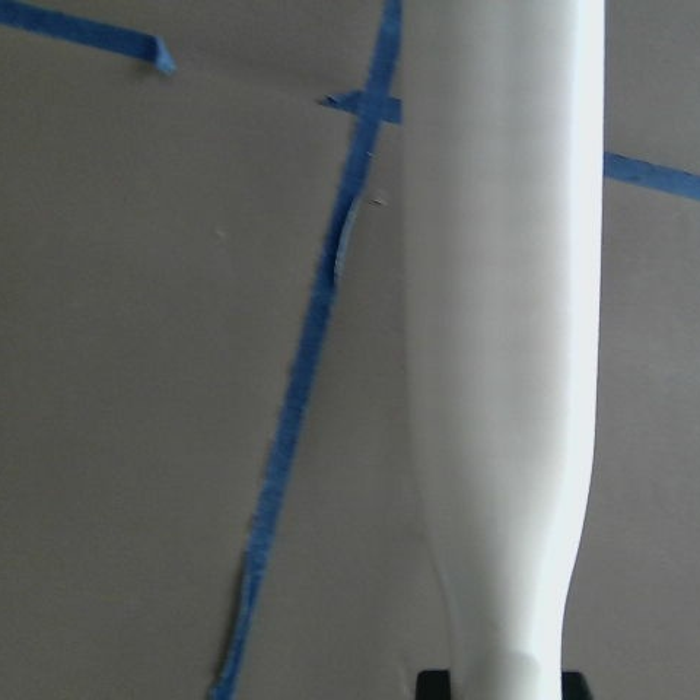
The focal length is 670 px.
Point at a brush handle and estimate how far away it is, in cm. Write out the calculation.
Position in the image: (502, 76)
Edges: (409, 349), (595, 349)
Apparent size = 595 - 409 = 186 px
True size: about 3.3 cm
Distance = focal length * true size / apparent size = 670 * 3.3 / 186 = 11.9 cm
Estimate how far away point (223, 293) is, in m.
0.280
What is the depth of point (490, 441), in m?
0.112
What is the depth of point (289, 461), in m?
0.288
